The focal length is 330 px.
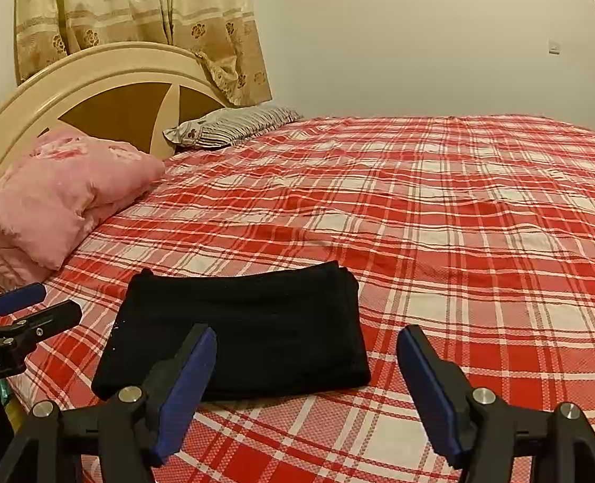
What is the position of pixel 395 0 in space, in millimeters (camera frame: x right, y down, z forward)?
(656, -1648, 1686)

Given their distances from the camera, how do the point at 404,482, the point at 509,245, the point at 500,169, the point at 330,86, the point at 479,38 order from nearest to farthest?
the point at 404,482 < the point at 509,245 < the point at 500,169 < the point at 479,38 < the point at 330,86

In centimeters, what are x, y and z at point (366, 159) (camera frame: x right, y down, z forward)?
(17.7, -21.0, 80.0)

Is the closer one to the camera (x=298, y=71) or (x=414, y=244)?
(x=414, y=244)

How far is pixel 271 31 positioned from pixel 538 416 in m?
2.56

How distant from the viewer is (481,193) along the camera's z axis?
1.785ft

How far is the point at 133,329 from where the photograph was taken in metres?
0.32

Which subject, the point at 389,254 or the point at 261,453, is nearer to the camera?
the point at 261,453

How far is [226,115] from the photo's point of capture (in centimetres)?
134.5

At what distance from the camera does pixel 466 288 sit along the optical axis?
0.34 metres

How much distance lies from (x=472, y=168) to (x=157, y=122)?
1.19m

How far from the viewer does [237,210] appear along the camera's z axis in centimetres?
62.7

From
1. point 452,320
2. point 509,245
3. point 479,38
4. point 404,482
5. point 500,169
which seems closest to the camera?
point 404,482

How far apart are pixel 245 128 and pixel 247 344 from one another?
1.17 m

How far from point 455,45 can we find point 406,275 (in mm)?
2113

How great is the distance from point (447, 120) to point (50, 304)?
4.750 feet

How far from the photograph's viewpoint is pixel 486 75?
5.634 ft

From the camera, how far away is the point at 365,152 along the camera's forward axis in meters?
0.85

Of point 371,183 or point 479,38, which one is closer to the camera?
point 371,183

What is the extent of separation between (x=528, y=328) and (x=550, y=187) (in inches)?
16.73

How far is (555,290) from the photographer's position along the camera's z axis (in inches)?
11.36

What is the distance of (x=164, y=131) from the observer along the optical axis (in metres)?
1.26

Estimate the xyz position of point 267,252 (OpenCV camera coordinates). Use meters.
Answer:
(-0.044, 0.016, 0.475)
